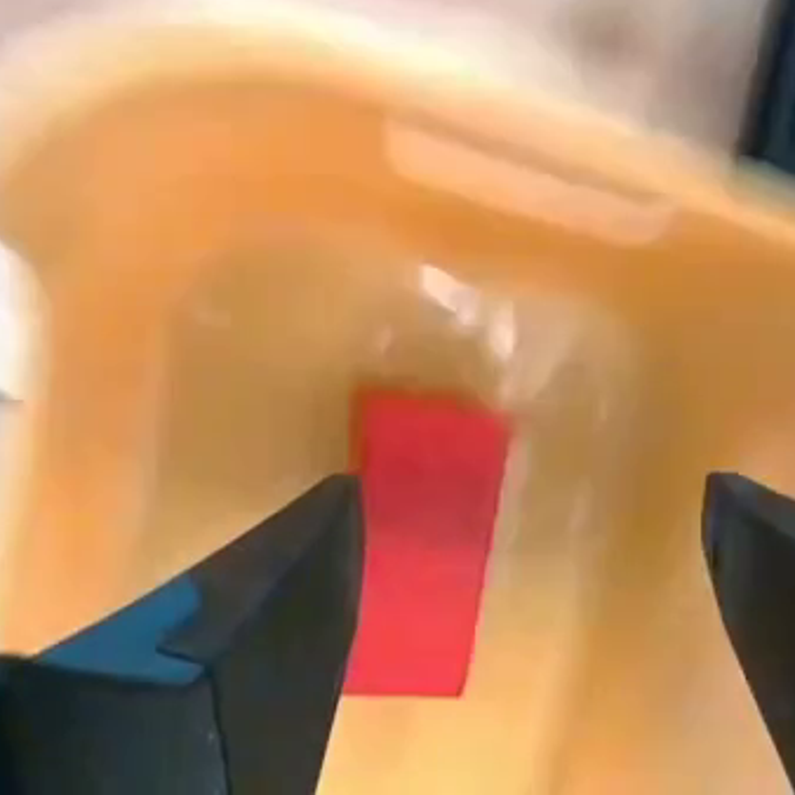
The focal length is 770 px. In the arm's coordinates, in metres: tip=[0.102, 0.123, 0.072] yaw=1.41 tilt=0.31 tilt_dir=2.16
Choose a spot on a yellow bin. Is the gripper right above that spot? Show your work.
Yellow bin: pixel (318, 222)
Spot straight below the gripper: (466, 428)
Offset right in the image ~ -0.028 m
Offset up in the image ~ 0.042 m
Image right, in the arm's axes = (cos(yaw), sin(yaw)) = (cos(1.41), sin(1.41)) = (0.160, 0.987)
Image up, in the arm's axes = (-sin(yaw), cos(yaw)) = (-0.987, 0.160)
Move = offset right * image right + offset up * image up = -0.028 * (0.160, 0.987) + 0.042 * (-0.987, 0.160) = (-0.046, -0.021) m
Target = tip + move = (0.102, 0.123) + (-0.046, -0.021) = (0.056, 0.102) m
Distance to move = sqrt((-0.046)**2 + (-0.021)**2) = 0.051 m
Lined up (within 0.02 m)? 0.051 >= 0.02, so no
